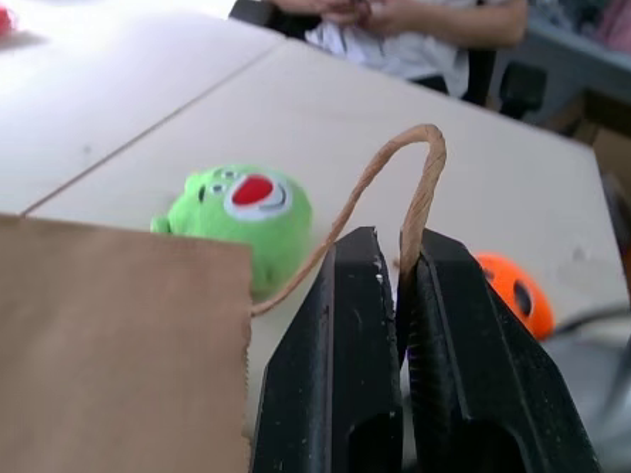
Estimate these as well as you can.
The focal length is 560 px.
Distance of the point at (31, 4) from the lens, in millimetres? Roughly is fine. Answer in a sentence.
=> It's roughly 608 millimeters from the lens.
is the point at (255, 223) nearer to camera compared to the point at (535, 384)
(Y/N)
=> N
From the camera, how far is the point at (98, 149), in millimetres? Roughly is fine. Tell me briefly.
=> 406 millimeters.
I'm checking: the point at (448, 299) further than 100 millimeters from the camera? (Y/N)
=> N
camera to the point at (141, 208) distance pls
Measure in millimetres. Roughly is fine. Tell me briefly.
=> Close to 363 millimeters.
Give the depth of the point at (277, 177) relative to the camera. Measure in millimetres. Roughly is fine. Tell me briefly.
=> About 348 millimeters.
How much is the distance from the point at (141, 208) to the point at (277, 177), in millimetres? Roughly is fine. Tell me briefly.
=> roughly 92 millimeters
